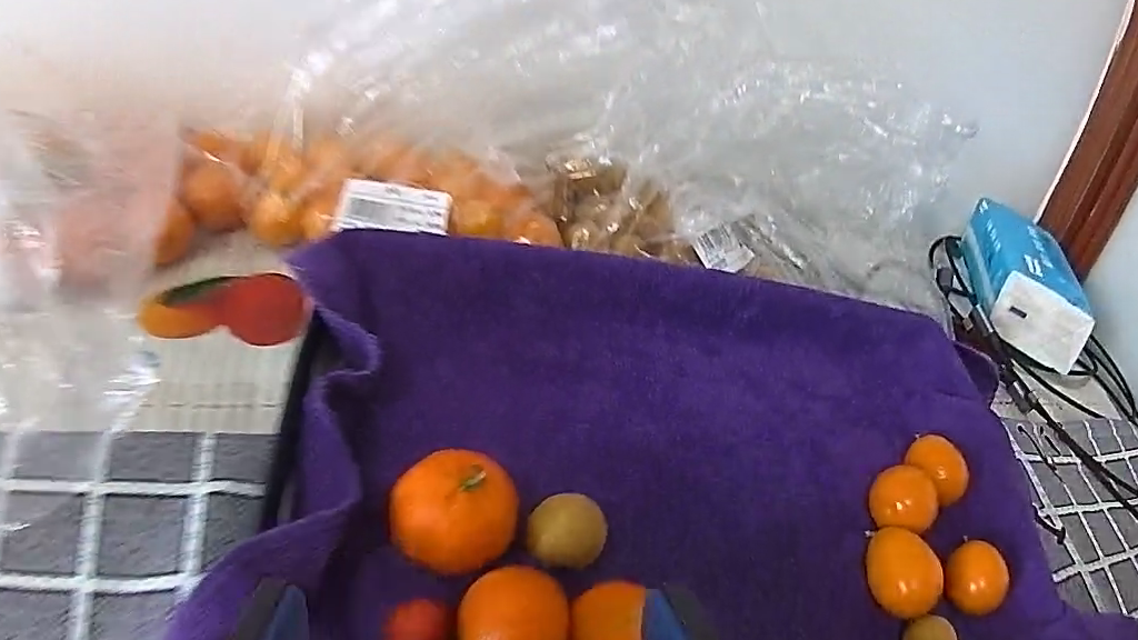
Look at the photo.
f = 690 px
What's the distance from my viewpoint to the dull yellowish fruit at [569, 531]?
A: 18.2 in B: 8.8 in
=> B
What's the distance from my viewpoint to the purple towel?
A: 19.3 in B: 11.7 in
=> B
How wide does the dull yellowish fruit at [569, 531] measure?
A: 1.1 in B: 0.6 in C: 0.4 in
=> A
